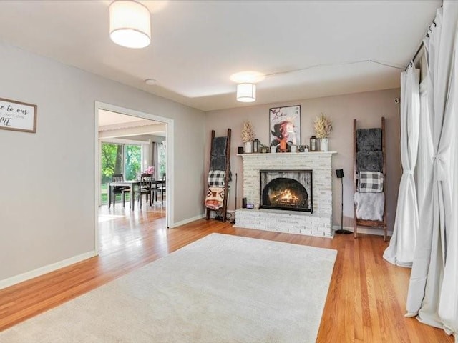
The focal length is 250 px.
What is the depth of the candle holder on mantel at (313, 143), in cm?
484.8
